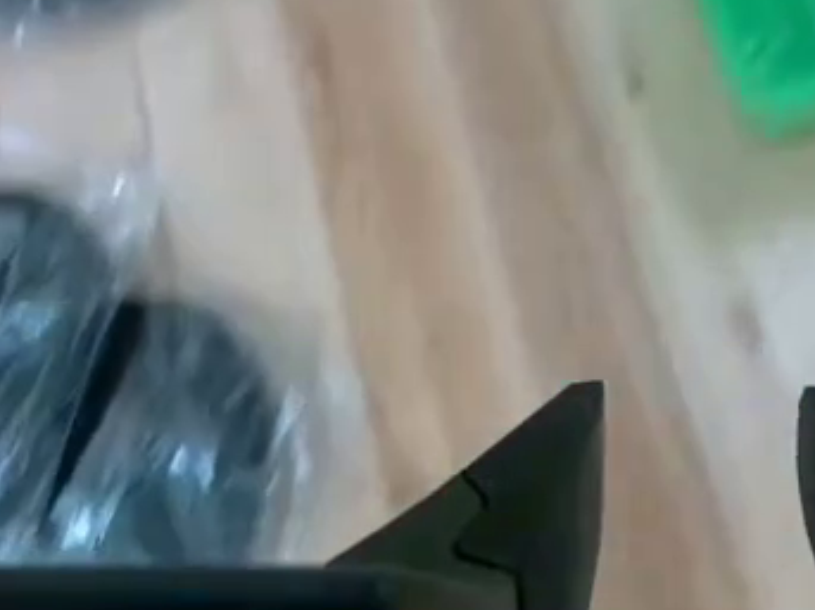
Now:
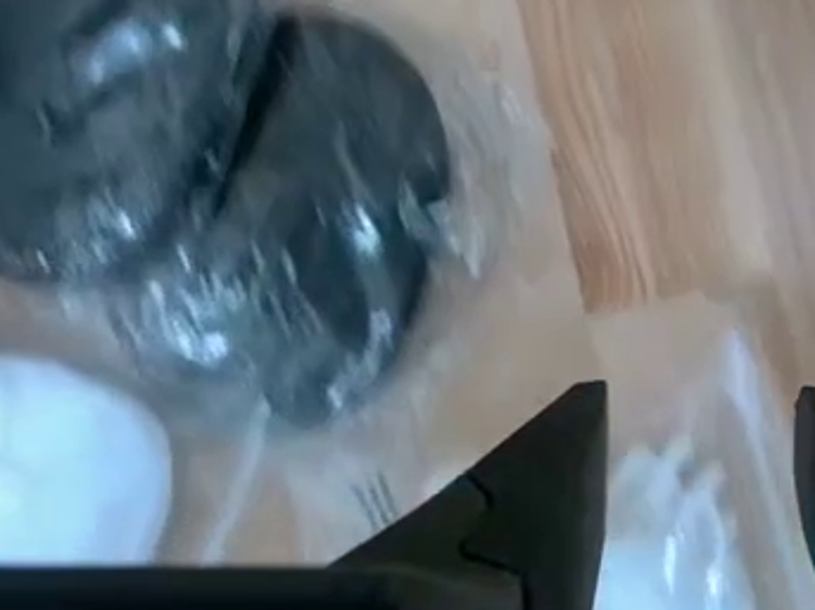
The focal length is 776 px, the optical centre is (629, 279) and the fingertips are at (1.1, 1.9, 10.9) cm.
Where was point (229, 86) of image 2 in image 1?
[80, 359]
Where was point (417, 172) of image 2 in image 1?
[245, 423]
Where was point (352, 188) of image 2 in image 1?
[190, 438]
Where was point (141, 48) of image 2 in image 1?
[4, 335]
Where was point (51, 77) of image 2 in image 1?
out of view
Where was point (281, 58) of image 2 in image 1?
[130, 335]
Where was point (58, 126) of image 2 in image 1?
out of view
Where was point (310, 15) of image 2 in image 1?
[154, 300]
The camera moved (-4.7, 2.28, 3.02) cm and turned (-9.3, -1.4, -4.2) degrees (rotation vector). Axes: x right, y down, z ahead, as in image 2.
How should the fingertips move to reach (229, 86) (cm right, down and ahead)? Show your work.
In image 1: (80, 359)
Lens distortion: small
With the camera's turn undone = (80, 359) rotated by (9.3, 1.4, 4.2) degrees = (108, 193)
Shift in x = 108 − 229 = -121 px
Pixels from centre = 108 − 629 = -521 px
Depth = (focal length × move right − pixels from centre × move ahead) ÷ shift = (776 × (-4.7) − (-521) × 3.02) ÷ (-121) = (-3647.2 − (-1573.42)) ÷ (-121) = -2073.78 ÷ (-121) = 17.1 cm
Right of the camera = (x − centre x) × depth ÷ focal length = (229 − 629) × 17.1 ÷ 776 = -8.8 cm
Down from the camera = (y − centre y) × depth ÷ focal length = (86 − 279) × 17.1 ÷ 776 = -4.3 cm
From the fingertips = (right, down, depth) − fingertips = (-8.8, -4.3, 17.1) − (1.1, 1.9, 10.9) = (-9.9, -6.2, 6.2) cm
Between the fingers? no
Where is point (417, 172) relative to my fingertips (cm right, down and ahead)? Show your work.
In image 1: (245, 423)
Lens distortion: small
With the camera's turn undone = (245, 423) rotated by (9.3, 1.4, 4.2) degrees = (269, 268)
Shift in x = 269 − 417 = -148 px
Pixels from centre = 269 − 629 = -360 px
Depth = (focal length × move right − pixels from centre × move ahead) ÷ shift = (776 × (-4.7) − (-360) × 3.02) ÷ (-148) = (-3647.2 − (-1087.2)) ÷ (-148) = -2560 ÷ (-148) = 17.3 cm
Right of the camera = (x − centre x) × depth ÷ focal length = (417 − 629) × 17.3 ÷ 776 = -4.7 cm
Down from the camera = (y − centre y) × depth ÷ focal length = (172 − 279) × 17.3 ÷ 776 = -2.4 cm
From the fingertips = (right, down, depth) − fingertips = (-4.7, -2.4, 17.3) − (1.1, 1.9, 10.9) = (-5.8, -4.3, 6.4) cm
Between the fingers? no
